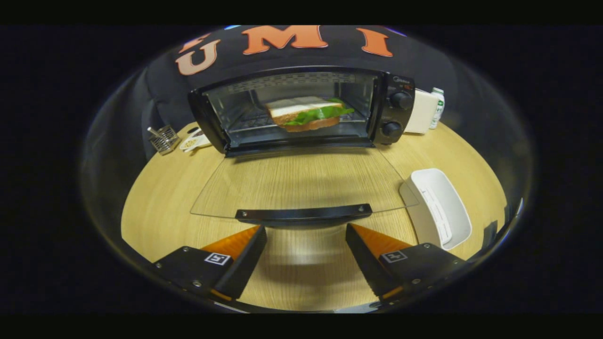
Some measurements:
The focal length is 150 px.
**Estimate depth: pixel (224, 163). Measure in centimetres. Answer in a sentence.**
I'd say 29.2 cm.

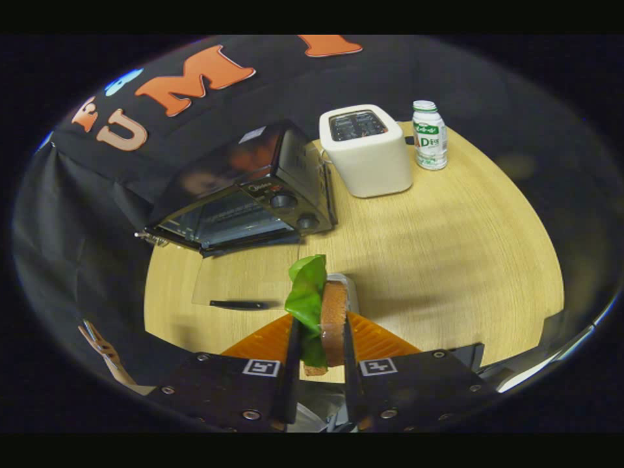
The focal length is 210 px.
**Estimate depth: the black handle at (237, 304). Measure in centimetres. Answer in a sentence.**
I'd say 35.5 cm.

